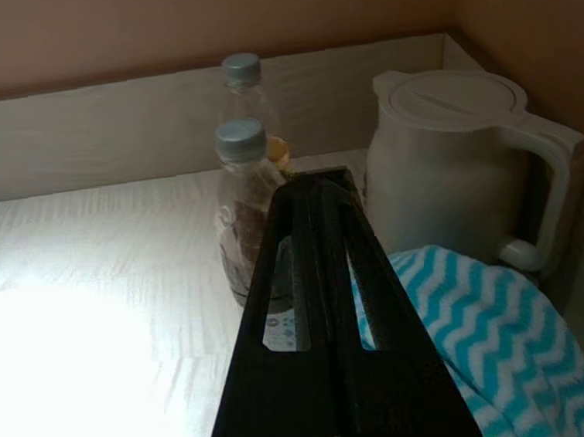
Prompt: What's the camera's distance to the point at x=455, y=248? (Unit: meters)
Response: 0.439 m

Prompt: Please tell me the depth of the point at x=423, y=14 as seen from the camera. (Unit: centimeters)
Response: 64.5 cm

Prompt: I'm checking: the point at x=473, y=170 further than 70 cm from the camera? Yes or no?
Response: no

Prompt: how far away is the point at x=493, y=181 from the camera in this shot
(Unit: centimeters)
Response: 40.6 cm

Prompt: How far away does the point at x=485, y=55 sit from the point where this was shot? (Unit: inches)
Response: 21.9 in

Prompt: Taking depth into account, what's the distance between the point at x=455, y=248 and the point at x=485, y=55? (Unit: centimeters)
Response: 24.9 cm

